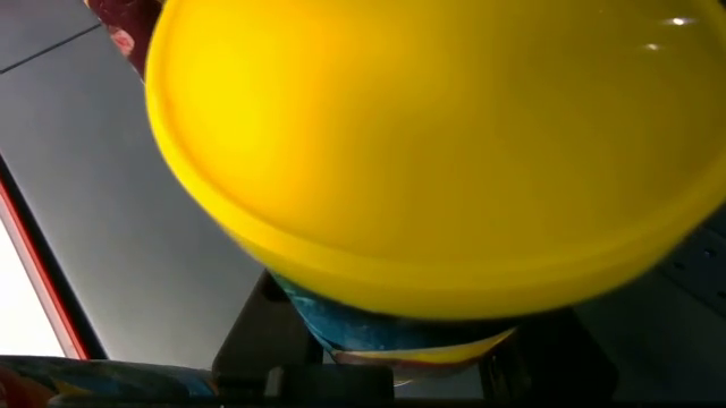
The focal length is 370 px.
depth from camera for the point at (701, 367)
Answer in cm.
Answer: 20.7
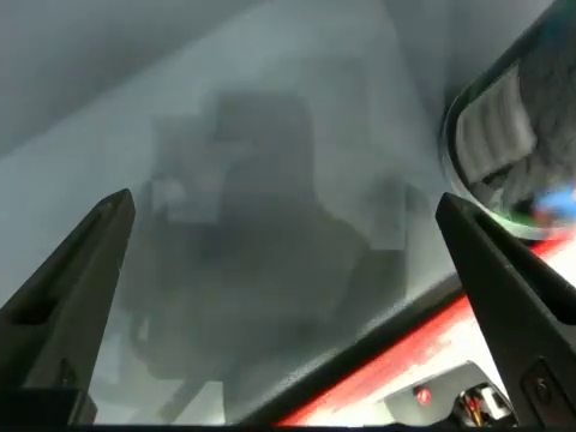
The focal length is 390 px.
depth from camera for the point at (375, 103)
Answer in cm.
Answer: 15.9
